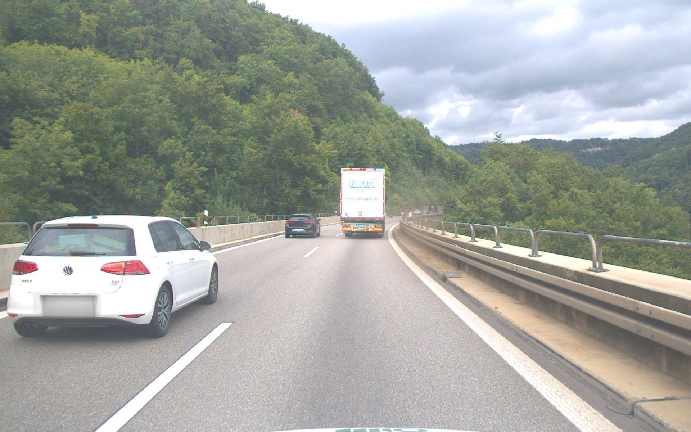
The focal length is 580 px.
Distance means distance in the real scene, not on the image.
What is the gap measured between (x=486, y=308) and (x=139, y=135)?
56261mm

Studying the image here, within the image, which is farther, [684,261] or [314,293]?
[684,261]

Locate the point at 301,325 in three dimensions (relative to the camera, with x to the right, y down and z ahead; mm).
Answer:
(-690, 1483, 8003)

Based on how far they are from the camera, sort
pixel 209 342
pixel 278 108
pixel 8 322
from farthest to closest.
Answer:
pixel 278 108 → pixel 209 342 → pixel 8 322

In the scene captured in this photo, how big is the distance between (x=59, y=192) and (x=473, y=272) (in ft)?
142

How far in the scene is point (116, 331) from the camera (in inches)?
220

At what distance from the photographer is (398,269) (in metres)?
16.1

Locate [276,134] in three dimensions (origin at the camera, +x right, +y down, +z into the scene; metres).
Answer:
(-8.69, -8.71, 68.09)

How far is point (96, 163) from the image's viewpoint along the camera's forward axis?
49.4 metres

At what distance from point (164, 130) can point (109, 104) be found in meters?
7.84

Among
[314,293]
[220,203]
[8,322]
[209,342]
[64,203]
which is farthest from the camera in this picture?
[220,203]

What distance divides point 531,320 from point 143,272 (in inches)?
194

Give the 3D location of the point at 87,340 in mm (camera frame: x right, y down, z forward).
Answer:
(-2464, 1140, 5429)

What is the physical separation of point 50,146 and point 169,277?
4317 cm

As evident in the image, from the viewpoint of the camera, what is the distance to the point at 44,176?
148 feet

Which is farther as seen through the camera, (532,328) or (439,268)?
(439,268)

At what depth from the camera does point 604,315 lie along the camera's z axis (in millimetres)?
6080

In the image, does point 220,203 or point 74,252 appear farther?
point 220,203

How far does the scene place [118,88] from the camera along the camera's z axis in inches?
2505

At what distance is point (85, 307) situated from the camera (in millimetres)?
5394

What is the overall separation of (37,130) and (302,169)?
33508mm

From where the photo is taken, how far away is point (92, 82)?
63147 mm

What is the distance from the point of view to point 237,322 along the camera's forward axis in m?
8.15
